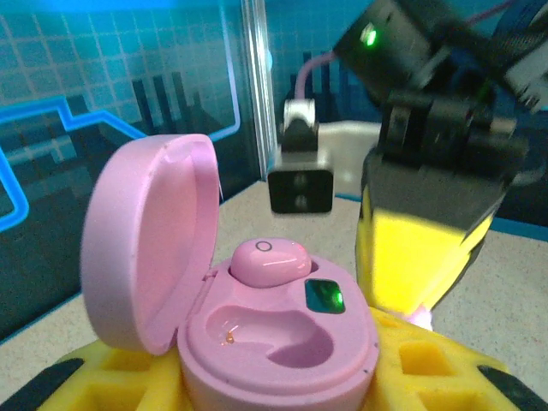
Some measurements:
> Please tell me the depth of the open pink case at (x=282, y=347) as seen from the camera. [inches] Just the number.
2.4
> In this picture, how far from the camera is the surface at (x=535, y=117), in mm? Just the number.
536
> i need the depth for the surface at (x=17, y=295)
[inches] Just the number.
19.4
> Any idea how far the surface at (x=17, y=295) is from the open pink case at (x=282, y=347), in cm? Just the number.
58.7
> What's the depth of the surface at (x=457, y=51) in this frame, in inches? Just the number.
8.3
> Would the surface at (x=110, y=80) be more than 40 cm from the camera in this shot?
Yes.
